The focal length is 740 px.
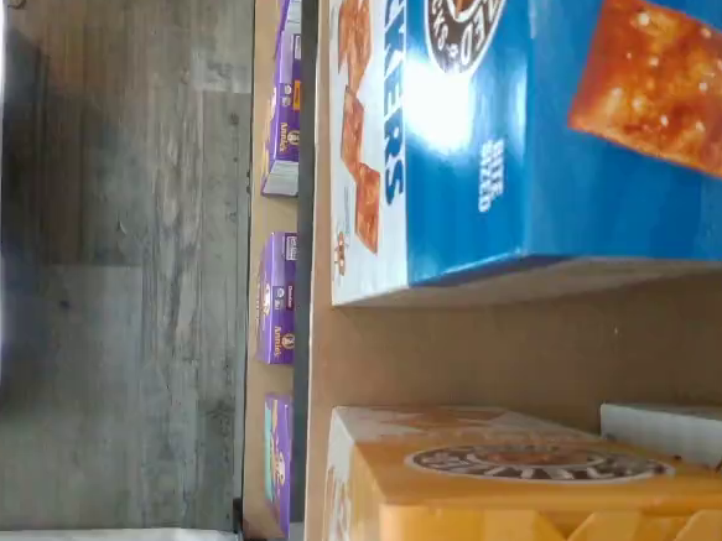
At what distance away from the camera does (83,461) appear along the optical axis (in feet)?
3.175

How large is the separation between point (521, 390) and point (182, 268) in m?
0.750

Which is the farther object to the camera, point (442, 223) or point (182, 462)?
point (182, 462)

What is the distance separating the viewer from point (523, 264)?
0.135m

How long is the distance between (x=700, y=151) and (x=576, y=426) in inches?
9.55

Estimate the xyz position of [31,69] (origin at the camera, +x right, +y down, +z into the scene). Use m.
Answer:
(-0.433, -0.263, 1.009)

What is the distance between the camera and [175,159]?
1.031 meters

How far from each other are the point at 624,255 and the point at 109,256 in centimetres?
95.6

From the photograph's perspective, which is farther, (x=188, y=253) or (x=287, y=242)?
(x=188, y=253)

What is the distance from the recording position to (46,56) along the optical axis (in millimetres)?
1015

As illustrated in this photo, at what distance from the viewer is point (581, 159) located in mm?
123

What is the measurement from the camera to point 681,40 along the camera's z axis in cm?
12.4

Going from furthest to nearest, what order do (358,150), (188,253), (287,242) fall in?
(188,253) → (287,242) → (358,150)

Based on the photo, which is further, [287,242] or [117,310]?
[117,310]

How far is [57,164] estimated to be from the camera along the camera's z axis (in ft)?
3.285

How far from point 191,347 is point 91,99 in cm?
35.6

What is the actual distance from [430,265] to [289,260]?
0.605m

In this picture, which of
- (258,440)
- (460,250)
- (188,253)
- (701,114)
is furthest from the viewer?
(188,253)

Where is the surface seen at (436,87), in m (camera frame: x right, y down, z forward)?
(0.018, -0.043, 0.179)

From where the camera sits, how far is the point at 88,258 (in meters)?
0.996

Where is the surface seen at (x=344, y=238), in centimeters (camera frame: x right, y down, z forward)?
(-0.6, -1.3, 29.2)

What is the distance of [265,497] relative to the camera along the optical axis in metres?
0.917

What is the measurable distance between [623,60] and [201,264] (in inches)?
36.87
